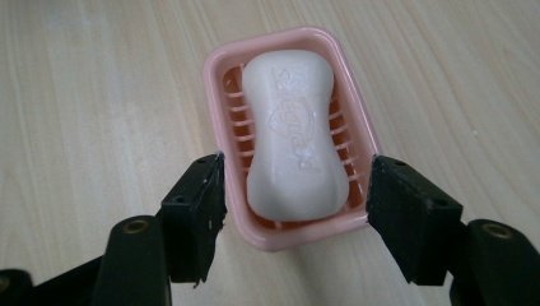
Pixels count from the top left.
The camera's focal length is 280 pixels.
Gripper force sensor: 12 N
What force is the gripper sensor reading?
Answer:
12 N
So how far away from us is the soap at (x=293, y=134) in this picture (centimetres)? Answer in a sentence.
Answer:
Measured from the camera, the soap at (x=293, y=134) is 13.5 cm away.
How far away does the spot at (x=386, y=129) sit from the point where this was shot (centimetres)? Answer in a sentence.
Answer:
The distance between the lens and the spot at (x=386, y=129) is 18.6 cm.
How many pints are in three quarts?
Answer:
There are six pints in three quarts.
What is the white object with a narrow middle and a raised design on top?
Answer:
A bar of soap
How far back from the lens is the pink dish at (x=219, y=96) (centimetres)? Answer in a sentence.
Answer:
The camera's distance to the pink dish at (x=219, y=96) comes out to 15.8 cm.
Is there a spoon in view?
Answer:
No, there is no spoon in view.
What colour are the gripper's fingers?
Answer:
The gripper's fingers are black.
